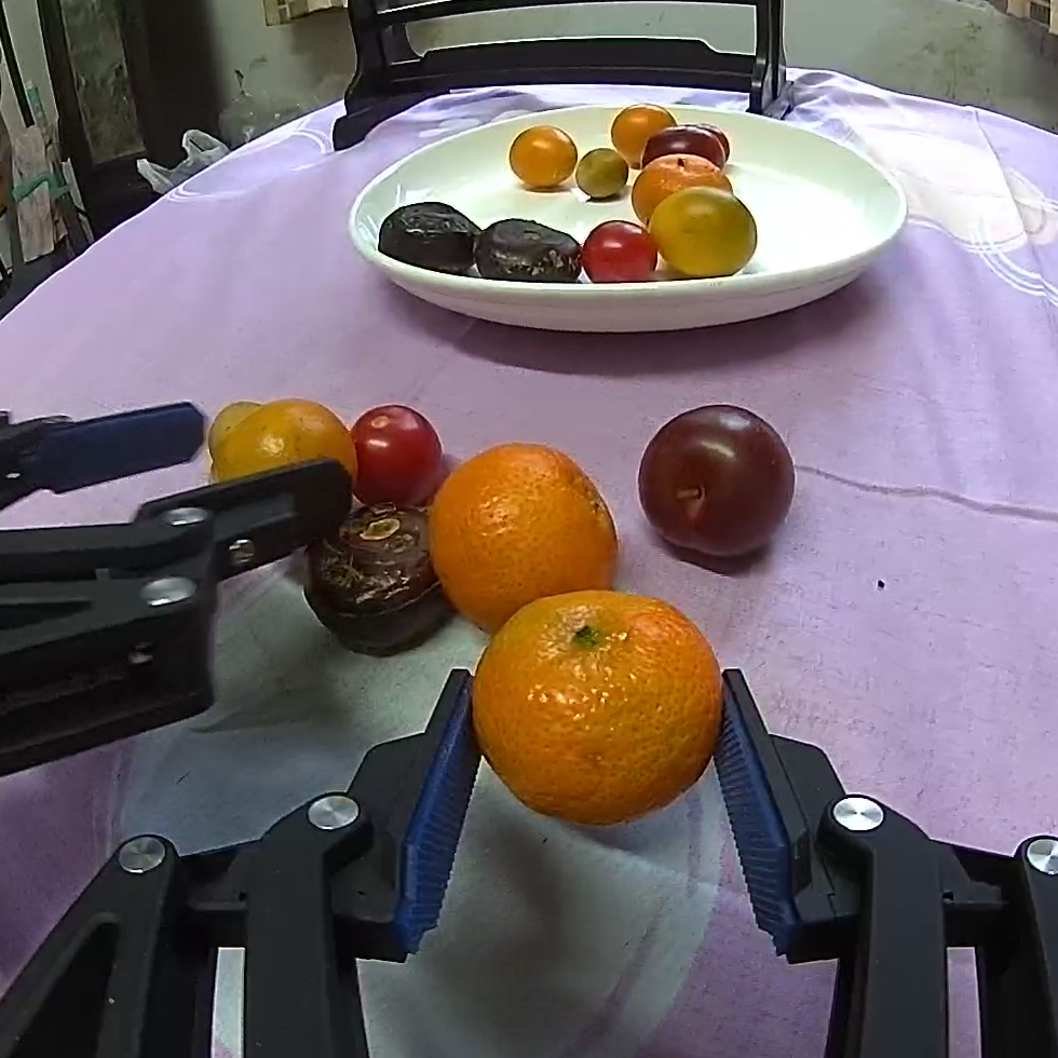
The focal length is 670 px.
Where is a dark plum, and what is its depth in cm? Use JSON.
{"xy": [718, 479], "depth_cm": 15.5}
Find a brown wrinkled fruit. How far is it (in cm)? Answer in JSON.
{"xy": [378, 577], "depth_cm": 15.0}
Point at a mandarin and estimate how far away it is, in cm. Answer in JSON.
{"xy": [595, 705], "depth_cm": 9.7}
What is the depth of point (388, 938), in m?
0.062
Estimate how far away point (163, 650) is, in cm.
8.0
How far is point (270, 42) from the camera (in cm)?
109.2
